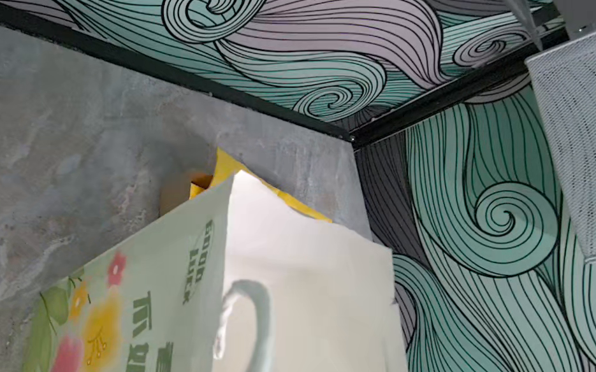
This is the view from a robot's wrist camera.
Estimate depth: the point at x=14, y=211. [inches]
13
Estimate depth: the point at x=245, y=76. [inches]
25
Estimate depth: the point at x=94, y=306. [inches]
10
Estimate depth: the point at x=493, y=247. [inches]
31
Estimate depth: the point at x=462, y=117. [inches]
32
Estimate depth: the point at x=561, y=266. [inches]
29
